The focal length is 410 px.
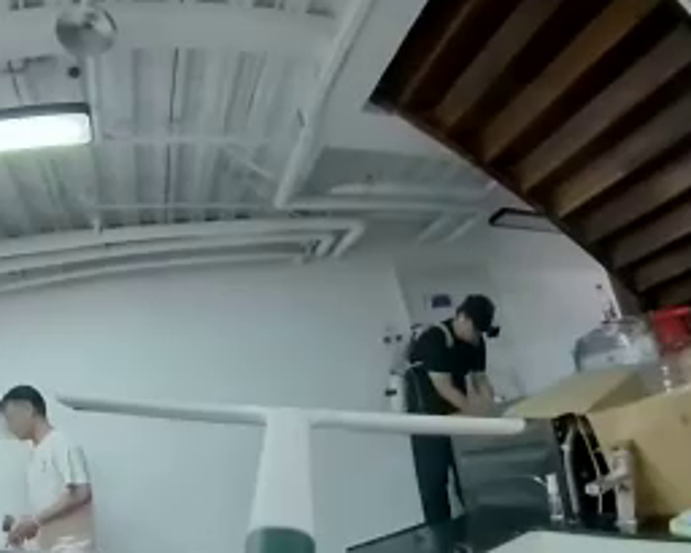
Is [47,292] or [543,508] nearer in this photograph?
[543,508]

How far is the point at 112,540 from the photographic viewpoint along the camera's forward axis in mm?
1785

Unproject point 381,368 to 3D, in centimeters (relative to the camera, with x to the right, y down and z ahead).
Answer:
(29.1, 69.0, 309.4)

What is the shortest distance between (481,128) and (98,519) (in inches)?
123.90

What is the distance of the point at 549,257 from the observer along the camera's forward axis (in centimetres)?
461.3

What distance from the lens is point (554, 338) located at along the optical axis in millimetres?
4129

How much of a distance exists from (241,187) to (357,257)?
1.161 m

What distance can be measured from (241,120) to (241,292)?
1.190 meters

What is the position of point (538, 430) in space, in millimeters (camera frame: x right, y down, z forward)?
(639, 464, 1229)

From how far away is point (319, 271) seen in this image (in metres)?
3.264

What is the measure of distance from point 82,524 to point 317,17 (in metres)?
2.575

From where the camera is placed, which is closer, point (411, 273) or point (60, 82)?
point (60, 82)

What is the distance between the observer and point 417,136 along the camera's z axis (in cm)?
244.3

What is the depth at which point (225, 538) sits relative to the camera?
2.071 metres

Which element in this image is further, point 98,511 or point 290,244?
point 290,244

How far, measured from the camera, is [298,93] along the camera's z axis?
7.320 ft

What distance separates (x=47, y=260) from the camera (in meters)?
2.106

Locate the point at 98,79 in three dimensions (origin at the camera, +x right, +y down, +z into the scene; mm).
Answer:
(-966, -871, 1492)

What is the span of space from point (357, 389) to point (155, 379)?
144.4cm

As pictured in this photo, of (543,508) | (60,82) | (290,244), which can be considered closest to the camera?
(543,508)

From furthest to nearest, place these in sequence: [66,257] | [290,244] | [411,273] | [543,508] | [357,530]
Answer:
1. [411,273]
2. [290,244]
3. [357,530]
4. [66,257]
5. [543,508]

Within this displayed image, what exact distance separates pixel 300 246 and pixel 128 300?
4.365 ft

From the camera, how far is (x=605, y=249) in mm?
2600
